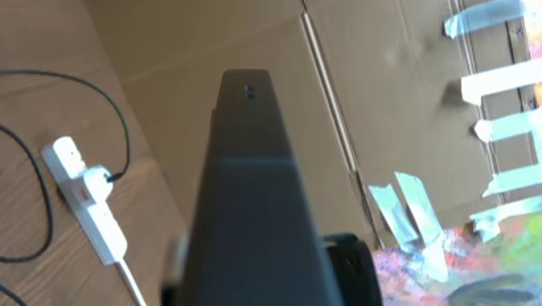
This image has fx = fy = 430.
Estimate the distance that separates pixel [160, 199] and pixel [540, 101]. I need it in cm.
Around 86.7 centimeters
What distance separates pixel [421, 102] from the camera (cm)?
Around 97.3 centimeters
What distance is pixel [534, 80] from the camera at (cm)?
Around 95.6 centimeters
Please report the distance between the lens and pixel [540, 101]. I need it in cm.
Around 96.7 centimeters
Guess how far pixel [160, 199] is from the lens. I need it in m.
Around 0.971 meters
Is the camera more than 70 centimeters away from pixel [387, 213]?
Yep
